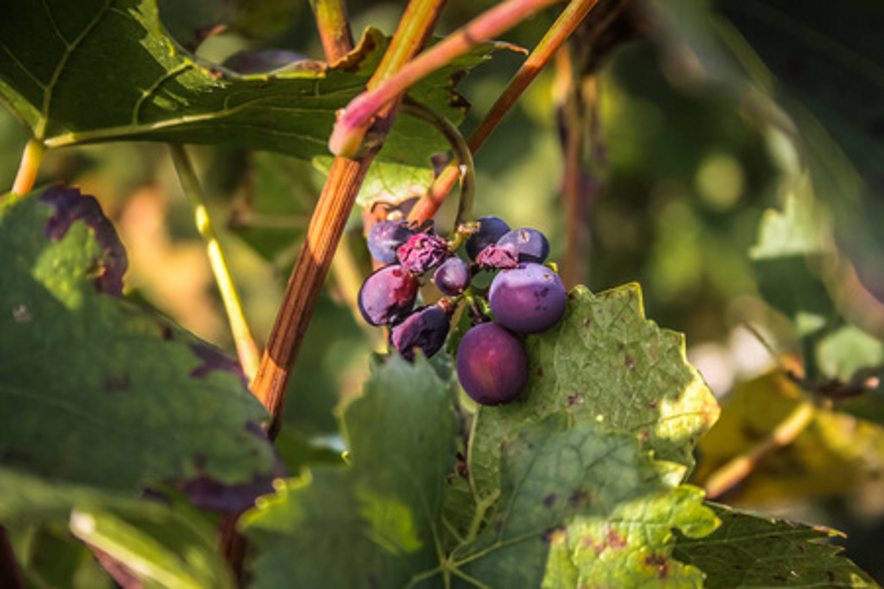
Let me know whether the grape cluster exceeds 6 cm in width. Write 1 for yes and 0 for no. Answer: 0
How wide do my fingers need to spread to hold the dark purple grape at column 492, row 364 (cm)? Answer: 1.4 cm.
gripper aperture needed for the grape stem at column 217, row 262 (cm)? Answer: 0.3 cm.
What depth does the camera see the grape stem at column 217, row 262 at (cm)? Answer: 32.3 cm.
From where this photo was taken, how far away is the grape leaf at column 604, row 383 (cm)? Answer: 28.7 cm.
